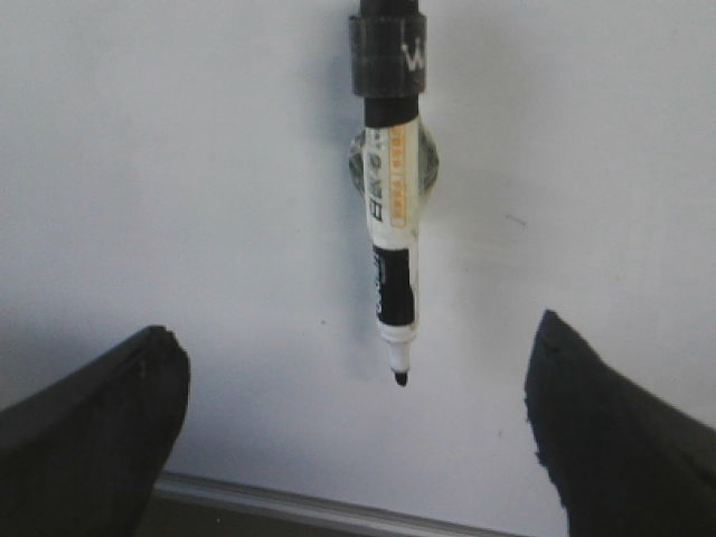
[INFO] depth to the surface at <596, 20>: 0.17 m.
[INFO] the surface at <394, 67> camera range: 0.15 m.
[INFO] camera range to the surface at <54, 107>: 0.20 m.
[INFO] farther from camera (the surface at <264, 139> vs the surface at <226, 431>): The surface at <226, 431>.
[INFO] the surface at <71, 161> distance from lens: 0.20 m.
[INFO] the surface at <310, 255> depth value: 0.21 m.
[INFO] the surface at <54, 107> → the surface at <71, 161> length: 0.02 m.
